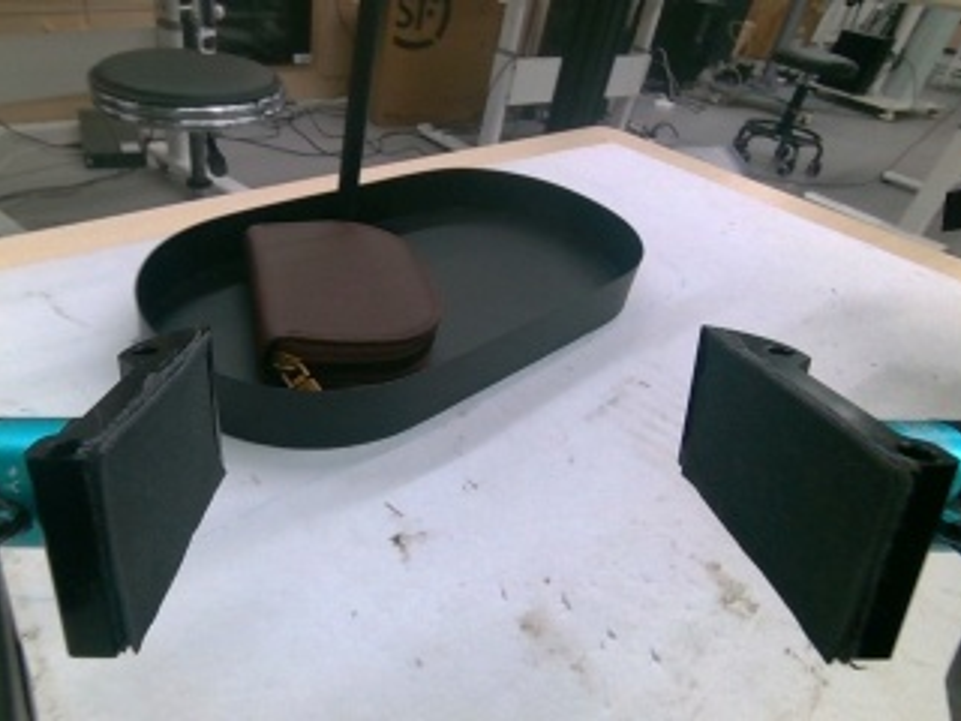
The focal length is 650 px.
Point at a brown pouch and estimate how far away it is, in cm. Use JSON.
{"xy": [343, 289], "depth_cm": 30.1}
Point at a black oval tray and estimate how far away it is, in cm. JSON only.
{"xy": [527, 250], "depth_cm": 42.3}
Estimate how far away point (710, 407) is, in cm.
9.8
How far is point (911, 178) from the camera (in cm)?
279.6
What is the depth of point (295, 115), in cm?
258.8
